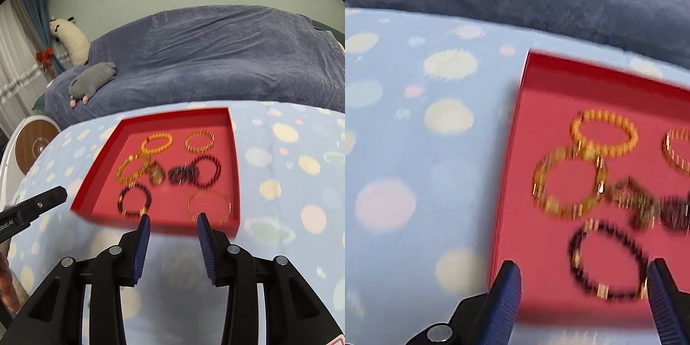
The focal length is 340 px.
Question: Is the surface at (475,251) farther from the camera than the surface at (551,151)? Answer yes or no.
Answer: no

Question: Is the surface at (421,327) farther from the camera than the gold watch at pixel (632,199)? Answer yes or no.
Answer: no

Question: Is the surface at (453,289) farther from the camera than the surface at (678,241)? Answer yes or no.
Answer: no

